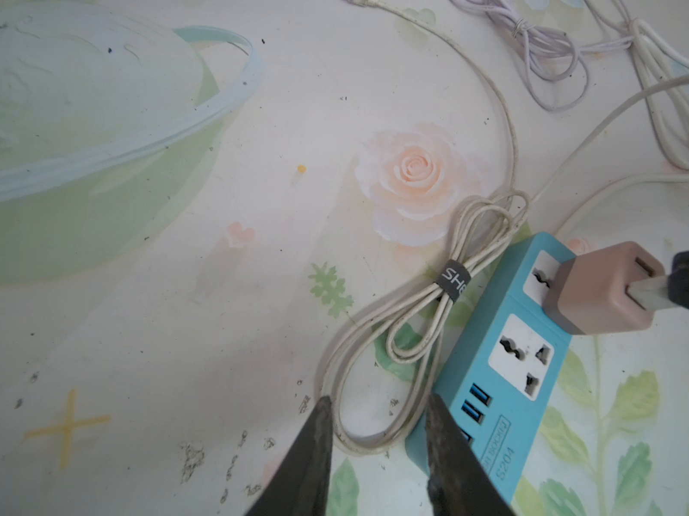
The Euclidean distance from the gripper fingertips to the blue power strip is 3.9 inches.
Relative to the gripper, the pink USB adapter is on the right.
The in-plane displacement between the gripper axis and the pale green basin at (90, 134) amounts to 7.3 inches left and 2.6 inches up.
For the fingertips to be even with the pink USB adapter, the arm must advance 2.3 inches.
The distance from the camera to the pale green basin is 7.2 inches.
